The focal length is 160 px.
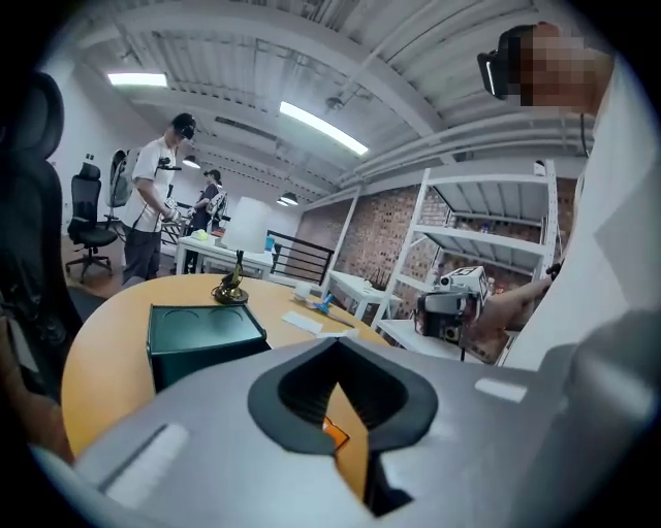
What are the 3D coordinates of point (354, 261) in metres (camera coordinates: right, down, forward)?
(0.387, -0.008, 2.689)

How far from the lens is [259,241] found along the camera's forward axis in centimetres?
51.9

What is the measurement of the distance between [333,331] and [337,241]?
9.302 feet

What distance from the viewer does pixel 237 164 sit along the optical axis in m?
4.165

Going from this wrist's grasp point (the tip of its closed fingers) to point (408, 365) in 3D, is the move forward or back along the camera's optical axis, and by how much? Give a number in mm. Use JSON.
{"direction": "back", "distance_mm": 47}

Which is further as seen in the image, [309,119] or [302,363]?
[309,119]

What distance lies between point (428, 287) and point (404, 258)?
313 mm

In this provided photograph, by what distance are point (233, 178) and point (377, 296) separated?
19.091 feet

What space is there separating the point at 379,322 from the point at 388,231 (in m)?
1.447

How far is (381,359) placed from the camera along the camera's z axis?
0.237 feet

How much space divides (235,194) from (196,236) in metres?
4.666

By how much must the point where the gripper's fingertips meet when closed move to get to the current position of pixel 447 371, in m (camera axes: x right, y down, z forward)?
(0.044, -0.003, -0.058)

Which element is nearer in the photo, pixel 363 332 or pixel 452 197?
pixel 363 332

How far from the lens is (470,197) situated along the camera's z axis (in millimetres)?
898

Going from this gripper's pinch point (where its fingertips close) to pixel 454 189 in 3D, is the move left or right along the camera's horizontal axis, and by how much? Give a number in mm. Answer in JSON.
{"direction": "right", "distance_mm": 891}

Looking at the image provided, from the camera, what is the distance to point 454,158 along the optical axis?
126.5 cm

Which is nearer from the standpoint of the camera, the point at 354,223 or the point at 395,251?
the point at 395,251

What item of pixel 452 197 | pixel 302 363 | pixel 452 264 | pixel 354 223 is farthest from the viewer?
pixel 354 223

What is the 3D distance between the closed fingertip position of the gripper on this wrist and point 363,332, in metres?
0.618

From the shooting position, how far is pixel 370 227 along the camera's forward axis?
257.9 cm

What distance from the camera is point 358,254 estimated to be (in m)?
2.639

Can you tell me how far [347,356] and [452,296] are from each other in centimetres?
22.4

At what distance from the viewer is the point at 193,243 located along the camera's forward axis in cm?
97.6

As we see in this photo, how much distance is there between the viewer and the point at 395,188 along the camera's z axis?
90.84 inches

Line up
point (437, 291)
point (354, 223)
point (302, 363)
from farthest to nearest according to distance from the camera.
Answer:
point (354, 223), point (437, 291), point (302, 363)

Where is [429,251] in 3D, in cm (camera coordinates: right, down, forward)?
(105.7, -11.8, 154.5)

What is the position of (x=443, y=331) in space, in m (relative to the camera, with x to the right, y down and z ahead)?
(0.207, 0.131, 0.241)
